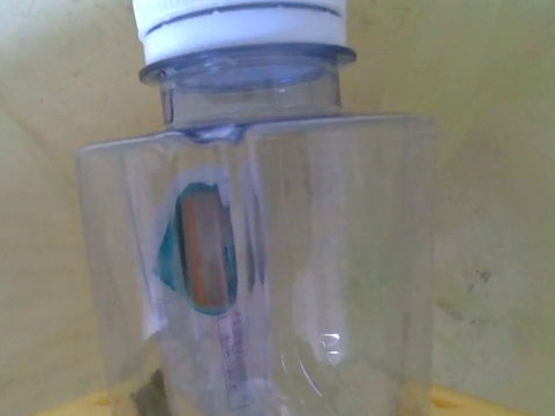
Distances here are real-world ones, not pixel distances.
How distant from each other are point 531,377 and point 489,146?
0.443 ft

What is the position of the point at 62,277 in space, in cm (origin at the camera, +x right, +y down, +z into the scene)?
(-15.1, 4.9, 31.6)

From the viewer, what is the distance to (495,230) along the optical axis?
26.1 cm

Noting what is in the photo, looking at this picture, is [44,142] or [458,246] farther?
[44,142]

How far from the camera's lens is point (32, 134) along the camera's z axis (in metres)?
0.33

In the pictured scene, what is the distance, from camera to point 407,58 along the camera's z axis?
0.28 meters

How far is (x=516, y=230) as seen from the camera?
25.9 centimetres

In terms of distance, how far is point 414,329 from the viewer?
0.26m

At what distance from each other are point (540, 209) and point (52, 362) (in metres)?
0.33

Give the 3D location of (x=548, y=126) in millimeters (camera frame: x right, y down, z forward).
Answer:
(156, -47, 260)

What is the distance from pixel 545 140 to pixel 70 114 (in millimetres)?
308

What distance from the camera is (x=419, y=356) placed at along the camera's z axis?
26.2 cm

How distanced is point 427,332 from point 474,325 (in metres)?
0.03

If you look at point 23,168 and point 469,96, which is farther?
point 23,168

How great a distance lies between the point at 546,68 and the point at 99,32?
0.950 feet

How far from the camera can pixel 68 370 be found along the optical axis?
0.31 m

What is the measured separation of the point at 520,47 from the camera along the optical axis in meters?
0.27

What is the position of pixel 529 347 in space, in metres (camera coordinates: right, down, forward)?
(0.145, 0.080, 0.255)

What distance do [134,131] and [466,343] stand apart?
25.3 centimetres

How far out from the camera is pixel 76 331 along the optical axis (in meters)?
0.31

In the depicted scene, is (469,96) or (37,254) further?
(37,254)
